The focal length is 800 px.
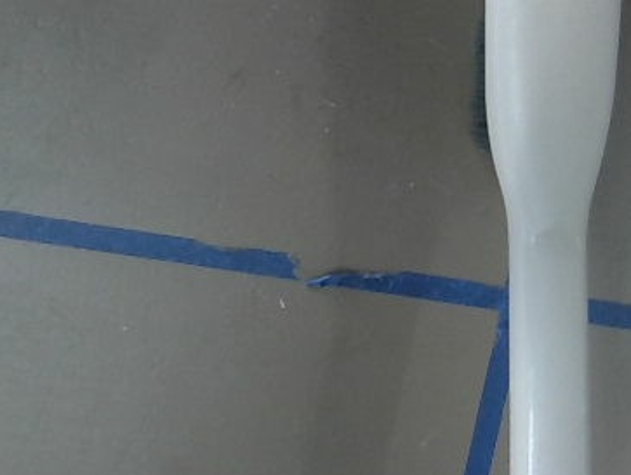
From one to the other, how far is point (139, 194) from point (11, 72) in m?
0.060

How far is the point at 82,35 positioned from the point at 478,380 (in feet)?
0.633

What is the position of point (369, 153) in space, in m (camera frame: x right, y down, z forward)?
(0.020, -0.030, 0.289)

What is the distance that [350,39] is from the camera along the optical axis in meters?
0.279

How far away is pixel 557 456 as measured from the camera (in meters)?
0.233

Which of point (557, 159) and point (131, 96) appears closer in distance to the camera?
point (557, 159)

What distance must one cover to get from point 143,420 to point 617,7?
22.9cm

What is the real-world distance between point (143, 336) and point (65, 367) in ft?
0.110

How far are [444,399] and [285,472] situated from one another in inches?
2.78

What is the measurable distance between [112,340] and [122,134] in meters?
0.079

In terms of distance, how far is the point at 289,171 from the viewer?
0.293 metres

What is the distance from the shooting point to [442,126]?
0.285 meters

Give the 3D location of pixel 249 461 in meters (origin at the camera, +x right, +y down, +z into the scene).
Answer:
(-0.026, 0.090, 0.326)

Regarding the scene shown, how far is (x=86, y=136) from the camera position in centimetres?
29.5

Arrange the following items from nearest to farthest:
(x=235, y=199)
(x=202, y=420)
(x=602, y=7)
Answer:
(x=602, y=7), (x=235, y=199), (x=202, y=420)

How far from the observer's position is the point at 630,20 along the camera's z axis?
0.271 m

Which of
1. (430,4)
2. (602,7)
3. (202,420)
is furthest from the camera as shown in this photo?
(202,420)

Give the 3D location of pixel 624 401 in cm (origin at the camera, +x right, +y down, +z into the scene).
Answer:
(12.2, 6.5, 30.9)

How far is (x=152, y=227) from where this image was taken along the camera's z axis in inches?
11.89

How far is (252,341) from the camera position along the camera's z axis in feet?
1.024

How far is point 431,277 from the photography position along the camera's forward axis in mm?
300

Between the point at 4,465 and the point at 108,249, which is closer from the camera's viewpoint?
the point at 108,249

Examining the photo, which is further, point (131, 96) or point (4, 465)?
point (4, 465)
